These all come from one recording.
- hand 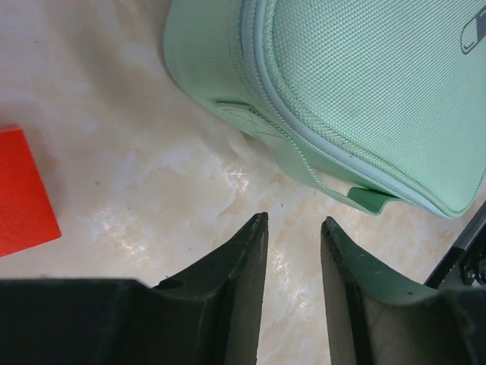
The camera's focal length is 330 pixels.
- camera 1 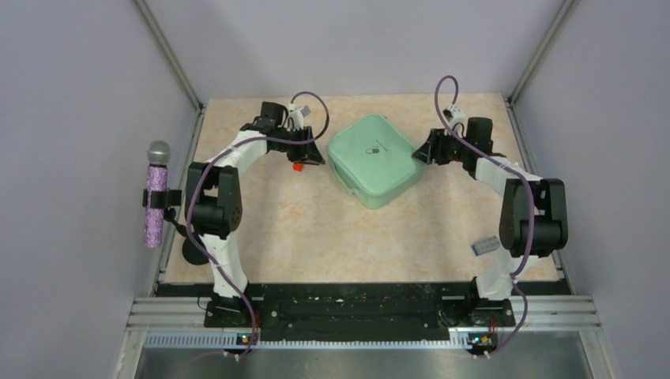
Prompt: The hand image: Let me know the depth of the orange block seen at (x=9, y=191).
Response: 13.3 centimetres

